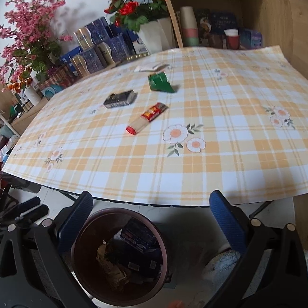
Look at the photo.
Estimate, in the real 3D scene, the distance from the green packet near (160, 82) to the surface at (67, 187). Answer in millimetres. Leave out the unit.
270
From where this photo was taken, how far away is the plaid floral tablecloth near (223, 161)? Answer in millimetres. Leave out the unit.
170
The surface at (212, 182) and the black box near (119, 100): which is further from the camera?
black box near (119, 100)
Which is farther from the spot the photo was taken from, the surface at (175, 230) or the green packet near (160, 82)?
surface at (175, 230)
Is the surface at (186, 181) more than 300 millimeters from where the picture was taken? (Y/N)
N
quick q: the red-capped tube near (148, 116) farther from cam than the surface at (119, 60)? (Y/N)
N
